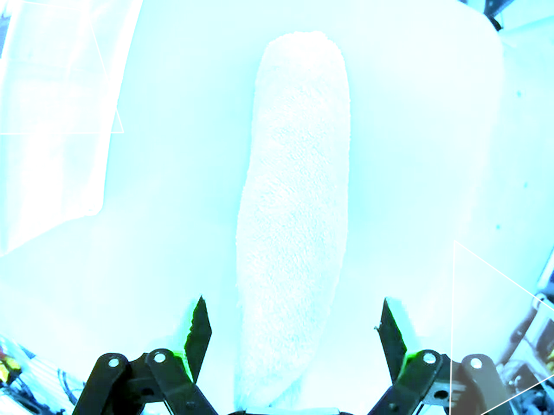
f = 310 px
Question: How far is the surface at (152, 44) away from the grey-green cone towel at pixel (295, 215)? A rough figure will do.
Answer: 229 mm

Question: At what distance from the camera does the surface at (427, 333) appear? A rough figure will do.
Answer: 1328 mm

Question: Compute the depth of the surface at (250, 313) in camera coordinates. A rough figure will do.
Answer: 115 mm

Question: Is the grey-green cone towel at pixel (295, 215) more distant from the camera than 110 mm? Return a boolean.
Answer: true

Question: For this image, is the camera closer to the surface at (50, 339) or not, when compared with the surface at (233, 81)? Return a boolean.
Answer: false

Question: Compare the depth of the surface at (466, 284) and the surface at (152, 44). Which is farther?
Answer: the surface at (466, 284)

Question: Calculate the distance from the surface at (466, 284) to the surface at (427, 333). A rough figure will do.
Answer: 306 mm

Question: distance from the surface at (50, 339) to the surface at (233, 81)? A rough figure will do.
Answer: 450 mm

